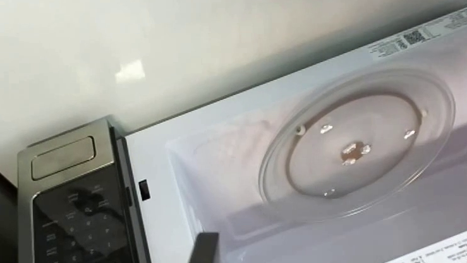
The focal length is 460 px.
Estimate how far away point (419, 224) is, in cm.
68.5
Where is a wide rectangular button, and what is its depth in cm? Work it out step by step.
Location: (76, 153)
Edge pixels: (31, 170), (93, 146)
Apparent span = √((93 - 31)² + (170 - 146)²) = 66 px
True span ≈ 6.6 cm
Distance from the camera = focal length · true span / apparent span = 460 · 6.6 / 66 = 46.0 cm
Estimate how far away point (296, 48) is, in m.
0.511
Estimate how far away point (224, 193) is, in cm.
61.3
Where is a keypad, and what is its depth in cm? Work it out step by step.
Location: (84, 257)
Edge pixels: (34, 261), (128, 240)
Apparent span = √((128 - 34)² + (261 - 240)²) = 96 px
True span ≈ 8.7 cm
Distance from the camera = focal length · true span / apparent span = 460 · 8.7 / 96 = 41.7 cm
